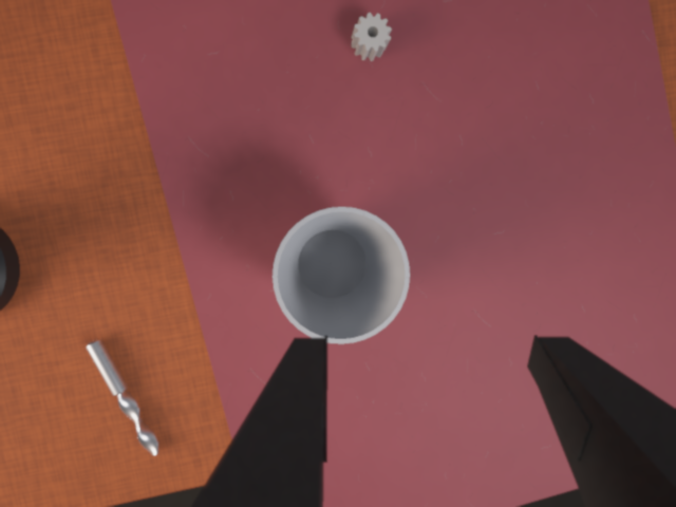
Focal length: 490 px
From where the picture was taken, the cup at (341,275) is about 16.0 in away.
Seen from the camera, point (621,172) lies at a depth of 16.7 in.
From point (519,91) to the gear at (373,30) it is 5.2 in.
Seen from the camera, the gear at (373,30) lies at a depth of 15.0 in.
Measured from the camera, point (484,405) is 16.8 in away.
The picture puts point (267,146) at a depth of 15.7 in.
